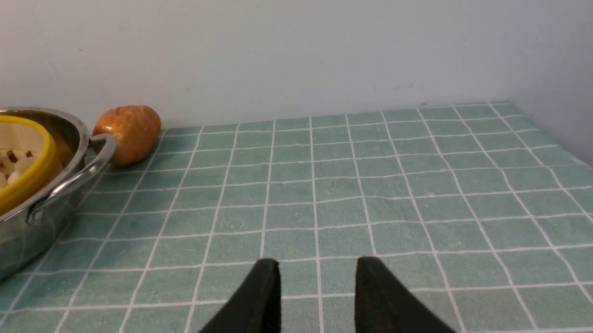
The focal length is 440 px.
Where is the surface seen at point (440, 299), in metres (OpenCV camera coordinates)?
(0.101, 0.093, 0.303)

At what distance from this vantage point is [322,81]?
1.808ft

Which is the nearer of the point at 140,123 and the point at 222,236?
the point at 222,236

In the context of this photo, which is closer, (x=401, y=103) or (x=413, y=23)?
(x=413, y=23)

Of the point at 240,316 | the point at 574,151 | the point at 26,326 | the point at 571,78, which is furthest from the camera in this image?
the point at 574,151

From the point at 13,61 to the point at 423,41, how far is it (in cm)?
49.1

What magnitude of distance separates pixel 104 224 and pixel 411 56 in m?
0.390

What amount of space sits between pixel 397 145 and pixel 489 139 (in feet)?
0.329

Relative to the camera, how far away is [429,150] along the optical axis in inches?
18.86

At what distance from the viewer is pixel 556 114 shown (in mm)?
582

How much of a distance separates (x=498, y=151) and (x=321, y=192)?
0.646 ft

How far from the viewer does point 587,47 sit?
528 mm

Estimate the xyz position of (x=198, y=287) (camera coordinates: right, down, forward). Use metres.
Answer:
(-0.076, 0.093, 0.337)

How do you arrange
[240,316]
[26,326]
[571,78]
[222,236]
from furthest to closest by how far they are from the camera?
[571,78], [222,236], [26,326], [240,316]

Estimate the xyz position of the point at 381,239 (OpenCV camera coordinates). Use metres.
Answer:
(0.071, 0.061, 0.363)

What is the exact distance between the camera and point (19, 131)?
0.452m

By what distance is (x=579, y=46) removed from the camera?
20.78 inches

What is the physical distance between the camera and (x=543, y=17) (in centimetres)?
50.7

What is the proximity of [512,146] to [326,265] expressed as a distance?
26.2 centimetres

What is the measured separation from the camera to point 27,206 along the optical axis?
0.331m

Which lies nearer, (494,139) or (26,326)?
(26,326)

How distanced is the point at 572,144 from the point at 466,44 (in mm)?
229

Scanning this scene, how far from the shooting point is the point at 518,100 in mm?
570
